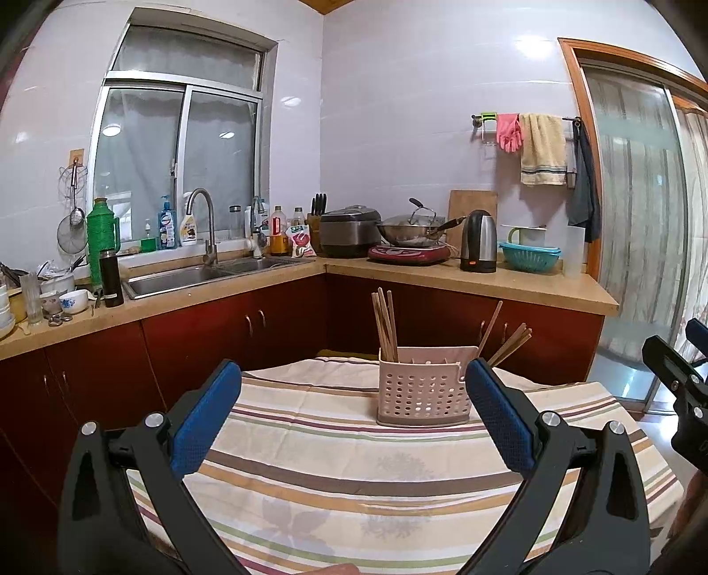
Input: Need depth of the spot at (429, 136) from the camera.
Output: ~52.9 in
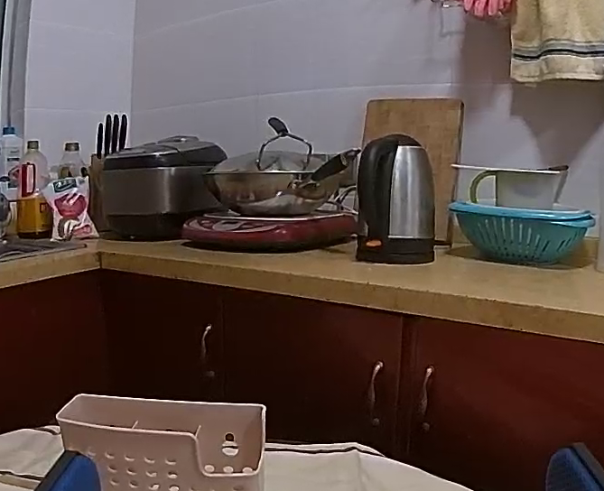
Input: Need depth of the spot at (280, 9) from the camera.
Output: ~61.6 in
